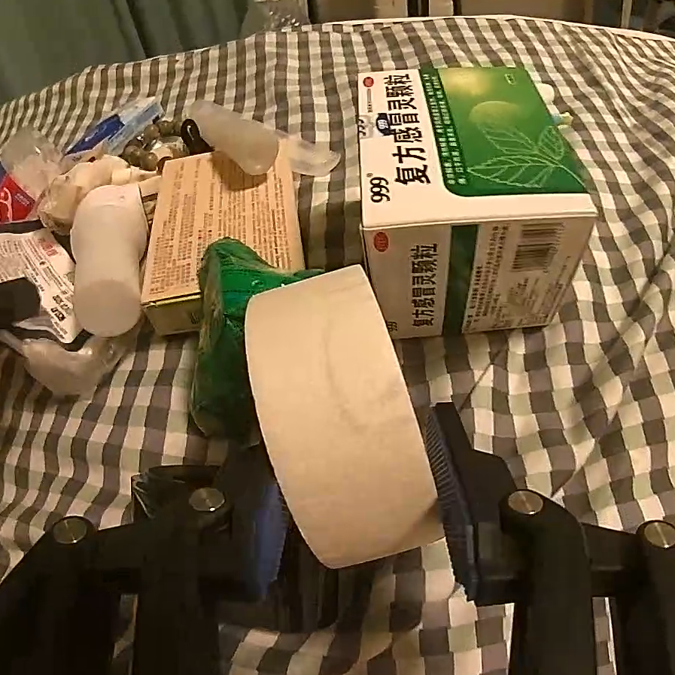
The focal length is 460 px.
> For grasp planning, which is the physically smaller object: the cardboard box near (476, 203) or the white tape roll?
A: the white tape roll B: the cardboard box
A
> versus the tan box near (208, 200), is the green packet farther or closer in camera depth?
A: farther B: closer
B
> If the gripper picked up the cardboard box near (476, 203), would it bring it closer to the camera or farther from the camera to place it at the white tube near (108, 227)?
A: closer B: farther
B
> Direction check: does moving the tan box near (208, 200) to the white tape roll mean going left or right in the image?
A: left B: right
B
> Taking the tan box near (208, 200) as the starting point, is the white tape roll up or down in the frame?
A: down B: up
A
